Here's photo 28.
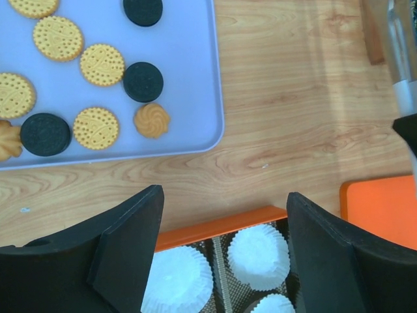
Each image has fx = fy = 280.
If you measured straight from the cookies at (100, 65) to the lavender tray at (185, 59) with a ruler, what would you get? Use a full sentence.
The actual distance between the cookies at (100, 65) and the lavender tray at (185, 59) is close to 4.0 in.
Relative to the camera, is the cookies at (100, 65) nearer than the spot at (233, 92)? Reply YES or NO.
YES
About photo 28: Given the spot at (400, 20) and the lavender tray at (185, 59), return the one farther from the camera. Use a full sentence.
Of the spot at (400, 20) and the lavender tray at (185, 59), the one sitting further away is the lavender tray at (185, 59).
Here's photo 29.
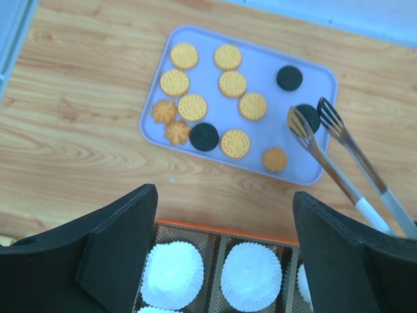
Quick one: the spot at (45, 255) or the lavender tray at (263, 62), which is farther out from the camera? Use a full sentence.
Between the lavender tray at (263, 62) and the spot at (45, 255), the greater distance from the camera belongs to the lavender tray at (263, 62).
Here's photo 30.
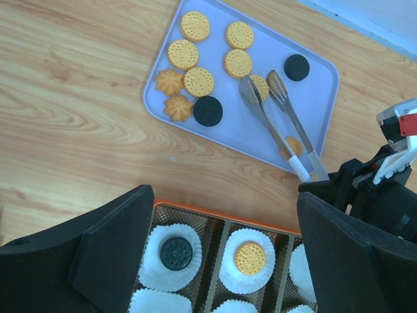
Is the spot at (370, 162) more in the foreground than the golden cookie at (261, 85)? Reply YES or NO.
YES
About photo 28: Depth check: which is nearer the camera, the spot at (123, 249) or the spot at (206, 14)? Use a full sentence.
Between the spot at (123, 249) and the spot at (206, 14), the lens is nearest to the spot at (123, 249).
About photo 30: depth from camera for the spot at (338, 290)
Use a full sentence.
Looking through the camera, the spot at (338, 290) is about 3.6 in away.
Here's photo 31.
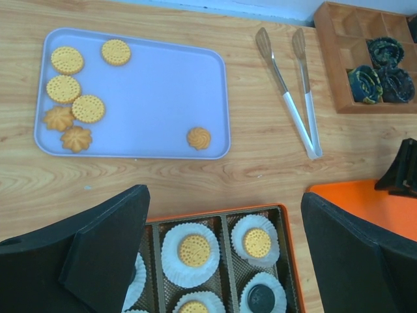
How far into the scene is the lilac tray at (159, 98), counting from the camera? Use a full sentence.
The range from the camera to the lilac tray at (159, 98) is 19.9 in.
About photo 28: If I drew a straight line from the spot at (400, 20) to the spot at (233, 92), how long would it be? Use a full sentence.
As the crow flies, the spot at (400, 20) to the spot at (233, 92) is 7.9 in.
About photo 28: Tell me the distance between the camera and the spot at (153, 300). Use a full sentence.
The range from the camera to the spot at (153, 300) is 13.1 in.
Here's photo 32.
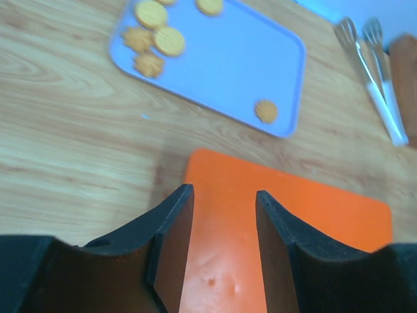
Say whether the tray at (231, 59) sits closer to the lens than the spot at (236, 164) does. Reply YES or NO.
NO
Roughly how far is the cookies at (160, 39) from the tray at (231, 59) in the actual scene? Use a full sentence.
The actual distance between the cookies at (160, 39) and the tray at (231, 59) is close to 4.7 in.
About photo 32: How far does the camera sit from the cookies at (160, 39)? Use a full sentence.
The cookies at (160, 39) are at a depth of 16.4 in.
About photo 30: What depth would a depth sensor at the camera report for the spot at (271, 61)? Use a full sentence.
The distance from the camera to the spot at (271, 61) is 18.9 in.
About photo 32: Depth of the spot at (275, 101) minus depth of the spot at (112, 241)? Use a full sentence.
The range offset of the spot at (275, 101) beyond the spot at (112, 241) is 15.6 in.
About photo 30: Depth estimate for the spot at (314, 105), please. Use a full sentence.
From the lens, the spot at (314, 105) is about 19.4 in away.
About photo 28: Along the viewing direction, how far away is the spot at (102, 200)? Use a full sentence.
Along the camera's viewing axis, the spot at (102, 200) is 13.2 in out.
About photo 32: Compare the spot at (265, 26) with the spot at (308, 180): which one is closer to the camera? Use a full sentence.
Between the spot at (265, 26) and the spot at (308, 180), the one more in the foreground is the spot at (308, 180).
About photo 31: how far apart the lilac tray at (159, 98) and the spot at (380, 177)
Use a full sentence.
The distance of the lilac tray at (159, 98) from the spot at (380, 177) is about 19.8 in.
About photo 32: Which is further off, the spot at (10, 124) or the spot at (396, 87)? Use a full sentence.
Of the spot at (10, 124) and the spot at (396, 87), the more distant from the viewpoint is the spot at (396, 87).
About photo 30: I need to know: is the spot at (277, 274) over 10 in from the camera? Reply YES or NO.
YES
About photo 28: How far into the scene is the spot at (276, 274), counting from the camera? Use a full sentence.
The spot at (276, 274) is at a depth of 14.5 in.
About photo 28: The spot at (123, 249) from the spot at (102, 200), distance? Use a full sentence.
A straight line from the spot at (123, 249) to the spot at (102, 200) would be 10.2 in long.
